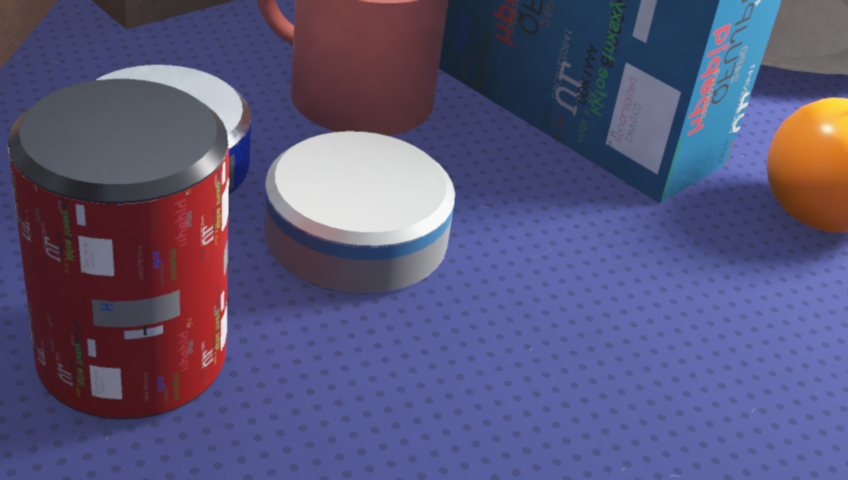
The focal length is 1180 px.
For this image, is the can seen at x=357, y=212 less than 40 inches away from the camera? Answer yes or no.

yes

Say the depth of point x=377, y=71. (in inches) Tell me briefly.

Roughly 23.5 inches.

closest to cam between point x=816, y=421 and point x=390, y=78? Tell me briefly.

It looks like point x=816, y=421 is nearer.

